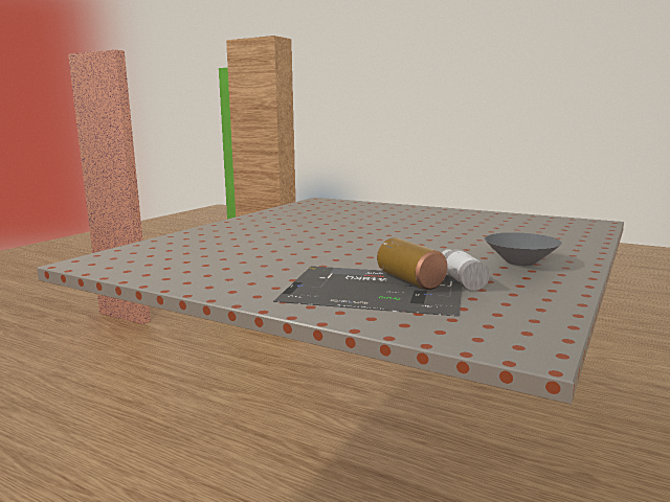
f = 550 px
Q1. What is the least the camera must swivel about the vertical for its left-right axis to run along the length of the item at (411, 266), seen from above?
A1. Around 61 deg.

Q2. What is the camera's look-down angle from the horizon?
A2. Around 14 deg.

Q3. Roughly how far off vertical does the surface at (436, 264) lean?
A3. Around 0 deg.

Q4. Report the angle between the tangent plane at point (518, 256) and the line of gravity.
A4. Around 46 deg.

